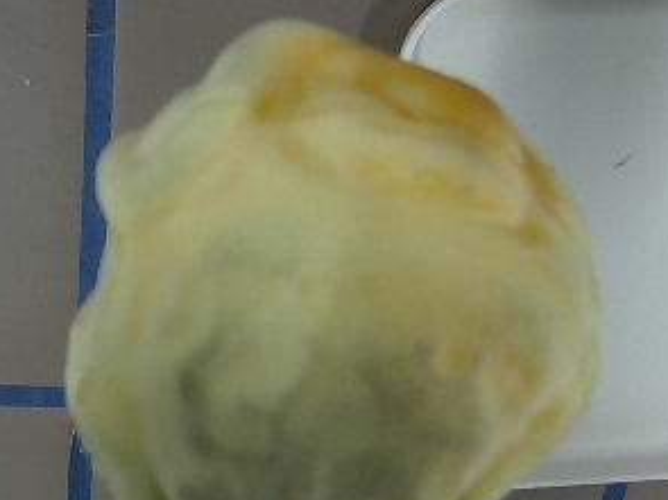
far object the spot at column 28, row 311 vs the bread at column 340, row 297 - The spot at column 28, row 311.
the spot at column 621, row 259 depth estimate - 44.3cm.
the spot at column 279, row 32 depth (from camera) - 15.6cm.
